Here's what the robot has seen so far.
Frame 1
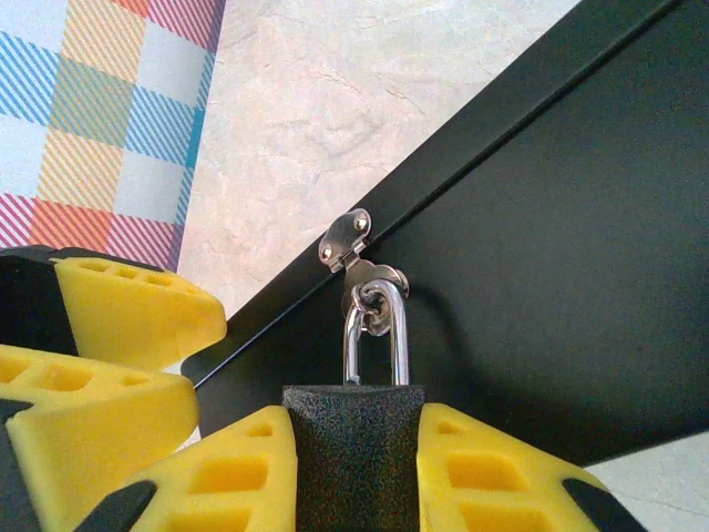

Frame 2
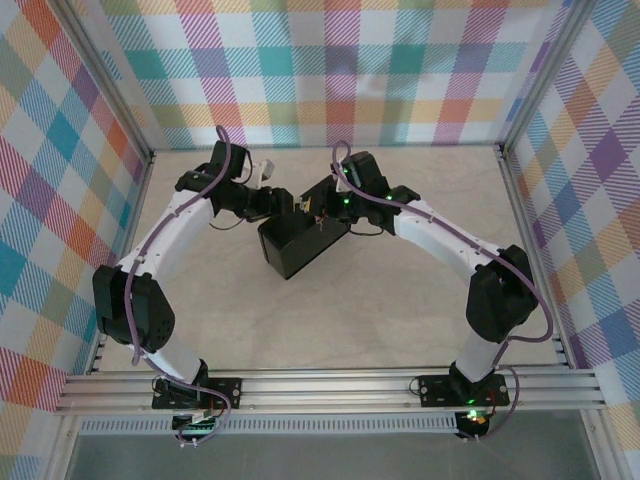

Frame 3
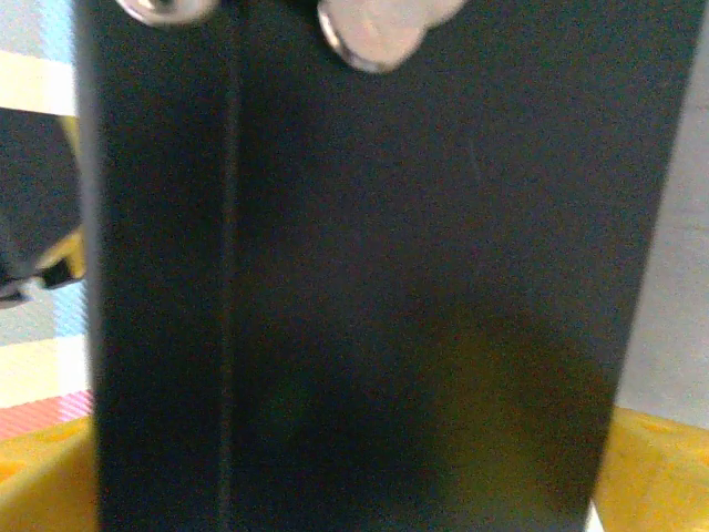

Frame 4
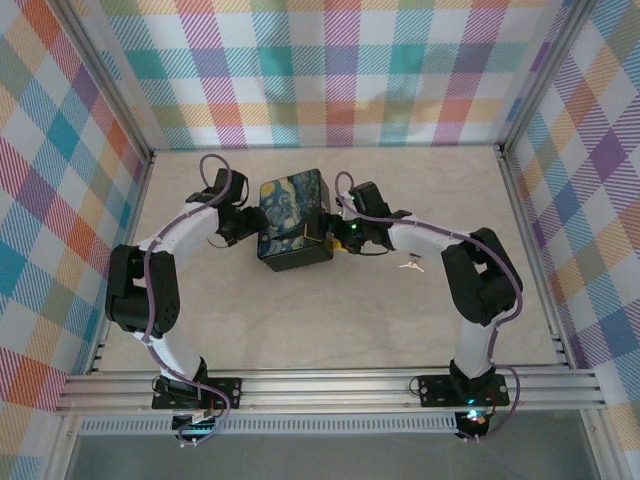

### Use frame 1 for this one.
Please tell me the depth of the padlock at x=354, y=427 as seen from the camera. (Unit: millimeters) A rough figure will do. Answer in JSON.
{"result_mm": 79}

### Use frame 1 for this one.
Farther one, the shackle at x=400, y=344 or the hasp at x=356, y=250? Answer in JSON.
{"result": "hasp"}

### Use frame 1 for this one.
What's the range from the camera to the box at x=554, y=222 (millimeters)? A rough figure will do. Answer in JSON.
{"result_mm": 94}

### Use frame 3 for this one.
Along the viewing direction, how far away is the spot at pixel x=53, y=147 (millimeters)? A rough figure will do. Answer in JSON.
{"result_mm": 155}

